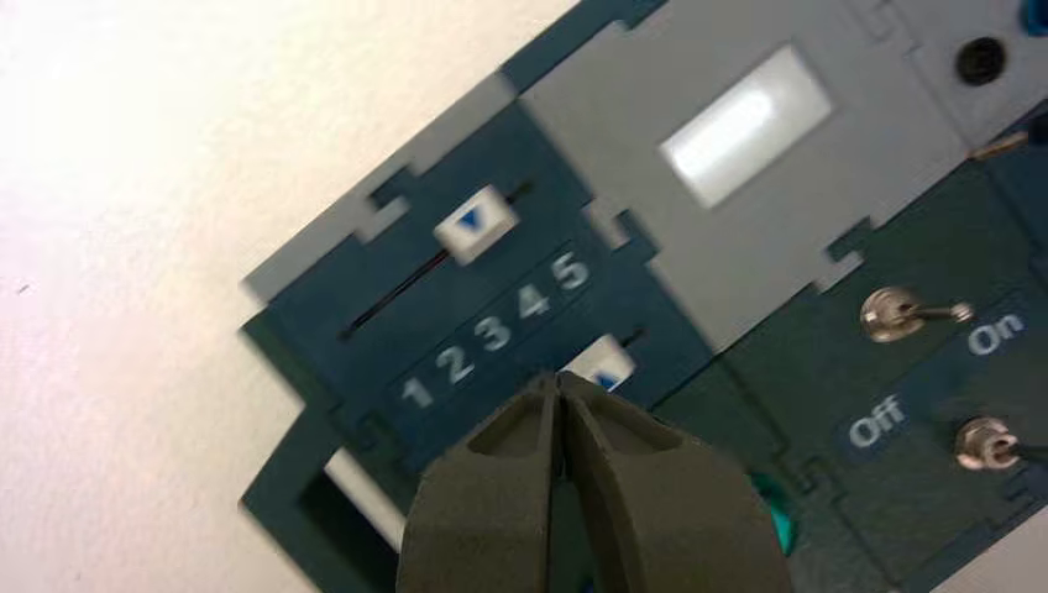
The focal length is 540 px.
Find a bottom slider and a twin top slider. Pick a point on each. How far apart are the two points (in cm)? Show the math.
Bottom slider: pixel (607, 365), depth ≈ 15.1 cm
Twin top slider: pixel (475, 225), depth ≈ 14.5 cm
Offset across the image ≈ 5.3 cm
Depth offset = 15.1 - 14.5 = 0.6 cm
Total distance = √(offset across the image² + depth offset²) = √(5.3² + 0.6²) = 5.3 cm
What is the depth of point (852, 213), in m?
0.16
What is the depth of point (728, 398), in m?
0.17
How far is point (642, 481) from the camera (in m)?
0.08
